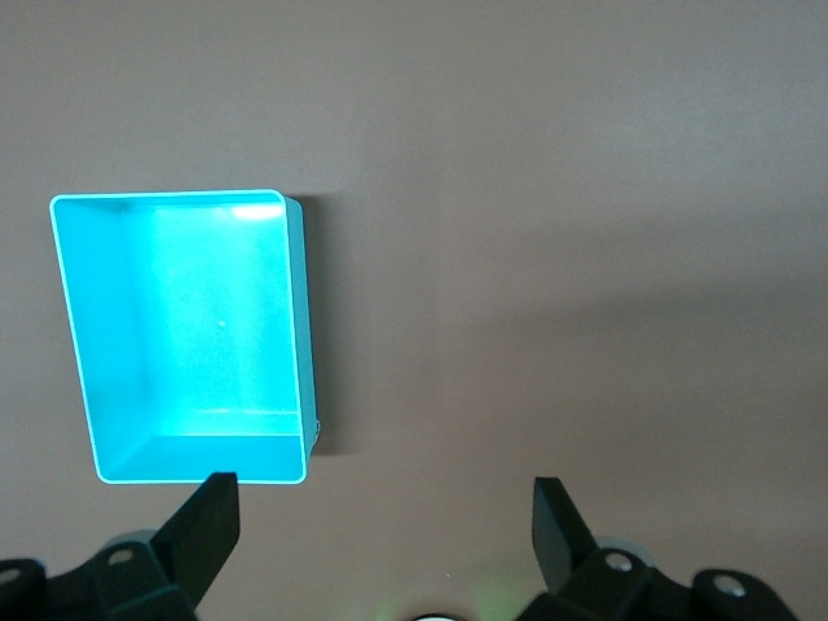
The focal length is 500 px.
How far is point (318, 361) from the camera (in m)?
0.634
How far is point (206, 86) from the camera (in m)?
0.564
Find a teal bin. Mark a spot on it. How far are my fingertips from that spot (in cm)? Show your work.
Where the fingertips would meet: at (386, 505), depth ~ 16.4 cm
Teal bin: at (185, 283), depth ~ 61.6 cm
Forward = object depth - fingertip depth = 61.6 - 16.4 = 45.2 cm
Right of the fingertips ~ -27.6 cm
Down from the fingertips ~ -10.2 cm
Straight-line distance = sqrt(forward**2 + right**2 + down**2) = sqrt(45.2**2 + (-27.6)**2 + (-10.2)**2) = 53.9 cm
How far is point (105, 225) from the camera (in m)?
0.577
